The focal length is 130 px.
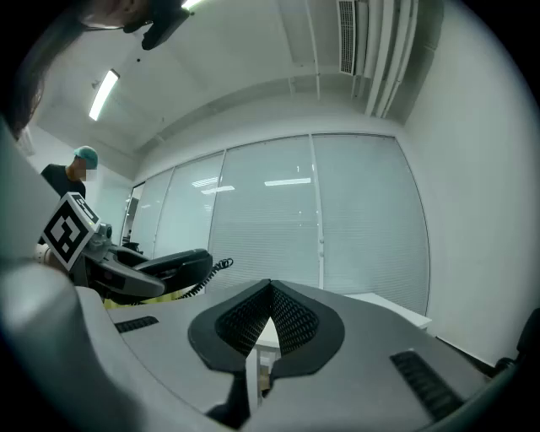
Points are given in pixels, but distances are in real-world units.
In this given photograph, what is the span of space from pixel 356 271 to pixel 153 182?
326.1 centimetres

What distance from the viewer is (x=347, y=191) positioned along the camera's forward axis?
1016mm

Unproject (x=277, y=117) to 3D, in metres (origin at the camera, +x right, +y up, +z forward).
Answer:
(0.087, 1.352, 1.509)

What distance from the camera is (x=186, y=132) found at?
82.94 inches

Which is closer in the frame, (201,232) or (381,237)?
(381,237)

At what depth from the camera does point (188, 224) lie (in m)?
1.335

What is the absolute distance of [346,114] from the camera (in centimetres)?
126.7

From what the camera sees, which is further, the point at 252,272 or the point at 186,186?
the point at 186,186

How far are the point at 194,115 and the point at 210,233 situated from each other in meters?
2.609

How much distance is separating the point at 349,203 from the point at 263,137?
125.0 cm

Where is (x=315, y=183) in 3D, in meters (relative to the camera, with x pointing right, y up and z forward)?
(0.410, 0.290, 1.104)

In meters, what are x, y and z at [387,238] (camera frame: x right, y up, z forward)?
(0.948, -0.187, 0.812)

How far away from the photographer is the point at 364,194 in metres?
0.967

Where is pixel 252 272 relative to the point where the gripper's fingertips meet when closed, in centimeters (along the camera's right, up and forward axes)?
(-14.6, -43.3, 90.8)

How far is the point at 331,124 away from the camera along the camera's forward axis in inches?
49.87

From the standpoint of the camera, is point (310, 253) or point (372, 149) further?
point (372, 149)

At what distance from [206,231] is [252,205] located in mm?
565

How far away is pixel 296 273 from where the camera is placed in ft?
3.066

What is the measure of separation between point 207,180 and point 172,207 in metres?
0.662

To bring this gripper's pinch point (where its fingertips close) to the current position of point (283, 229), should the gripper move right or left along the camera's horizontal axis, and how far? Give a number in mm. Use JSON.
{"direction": "right", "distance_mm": 117}

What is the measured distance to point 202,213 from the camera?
1317mm

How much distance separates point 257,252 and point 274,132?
1.403 meters

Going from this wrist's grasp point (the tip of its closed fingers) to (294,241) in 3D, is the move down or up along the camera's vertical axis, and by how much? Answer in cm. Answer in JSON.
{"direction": "down", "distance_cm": 16.1}

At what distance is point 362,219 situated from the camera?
0.917 metres

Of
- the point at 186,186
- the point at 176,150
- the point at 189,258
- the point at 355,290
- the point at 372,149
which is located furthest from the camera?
the point at 176,150

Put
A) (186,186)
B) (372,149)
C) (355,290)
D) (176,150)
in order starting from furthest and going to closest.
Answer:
(176,150) > (186,186) > (372,149) > (355,290)

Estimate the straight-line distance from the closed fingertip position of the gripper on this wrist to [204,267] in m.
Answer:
0.144
